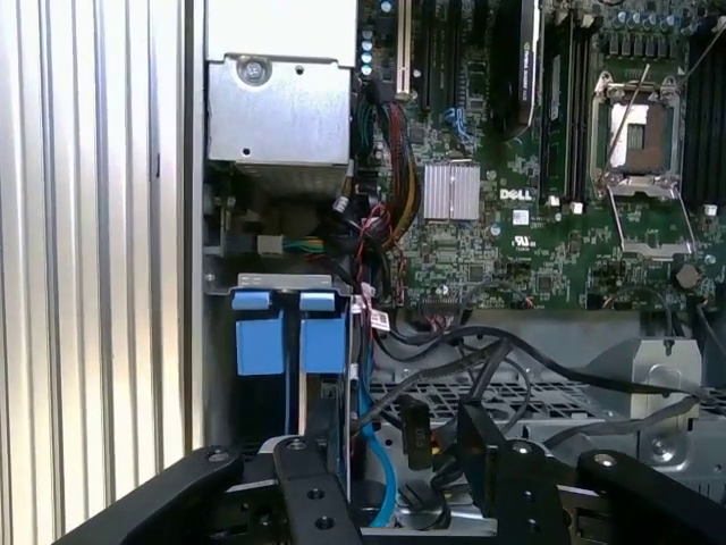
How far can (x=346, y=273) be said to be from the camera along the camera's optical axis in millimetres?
294

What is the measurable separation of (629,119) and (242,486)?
1.307 feet

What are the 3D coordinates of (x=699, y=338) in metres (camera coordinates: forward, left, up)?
(0.379, -0.288, -0.052)

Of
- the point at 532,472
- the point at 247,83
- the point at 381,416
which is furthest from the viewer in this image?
the point at 381,416

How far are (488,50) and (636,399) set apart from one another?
27.8cm

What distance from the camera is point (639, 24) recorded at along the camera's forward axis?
0.36m

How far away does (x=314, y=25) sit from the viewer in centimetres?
19.8

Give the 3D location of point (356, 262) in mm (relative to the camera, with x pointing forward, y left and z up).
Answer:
(304, 4, 11)

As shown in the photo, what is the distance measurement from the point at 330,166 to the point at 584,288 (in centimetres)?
26.9

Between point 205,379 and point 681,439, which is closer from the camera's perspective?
point 205,379

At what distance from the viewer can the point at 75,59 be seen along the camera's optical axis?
340 mm

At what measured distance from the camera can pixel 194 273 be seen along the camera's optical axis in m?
0.20

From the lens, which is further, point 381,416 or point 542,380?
point 542,380

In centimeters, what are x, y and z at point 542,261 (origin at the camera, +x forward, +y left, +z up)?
(36.7, -14.8, 1.4)

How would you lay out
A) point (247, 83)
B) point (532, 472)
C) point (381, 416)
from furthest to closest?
point (381, 416), point (247, 83), point (532, 472)

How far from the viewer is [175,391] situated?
357 mm

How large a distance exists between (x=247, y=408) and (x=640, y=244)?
314 mm

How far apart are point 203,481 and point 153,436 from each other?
30.2 centimetres

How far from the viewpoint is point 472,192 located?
0.35 meters

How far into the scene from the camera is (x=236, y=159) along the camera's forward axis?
19.9 centimetres

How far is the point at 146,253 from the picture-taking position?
0.35 metres

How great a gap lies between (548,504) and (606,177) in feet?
1.12

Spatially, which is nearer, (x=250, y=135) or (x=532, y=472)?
(x=532, y=472)
